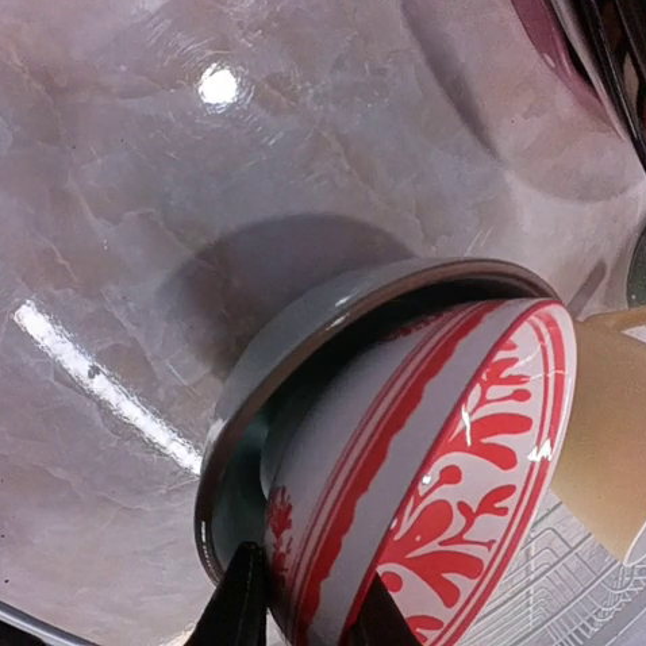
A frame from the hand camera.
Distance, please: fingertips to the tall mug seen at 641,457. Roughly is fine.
12 centimetres
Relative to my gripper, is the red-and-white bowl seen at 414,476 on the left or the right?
right
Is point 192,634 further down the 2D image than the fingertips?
yes
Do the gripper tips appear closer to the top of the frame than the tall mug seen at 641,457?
no
